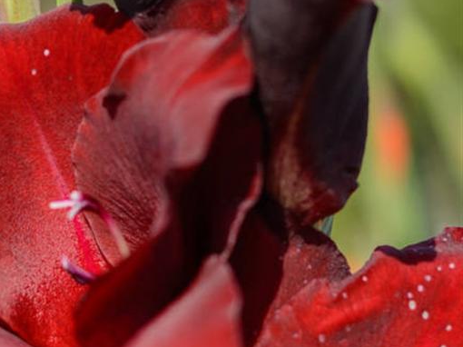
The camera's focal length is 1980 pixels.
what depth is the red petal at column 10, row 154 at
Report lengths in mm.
I'd estimate 343 mm.
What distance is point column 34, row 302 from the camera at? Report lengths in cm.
The depth is 34.2 cm.
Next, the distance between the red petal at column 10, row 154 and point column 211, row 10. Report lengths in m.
I'd say 0.047 m.
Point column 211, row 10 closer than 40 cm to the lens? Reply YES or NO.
YES.
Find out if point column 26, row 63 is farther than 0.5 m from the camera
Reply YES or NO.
NO.
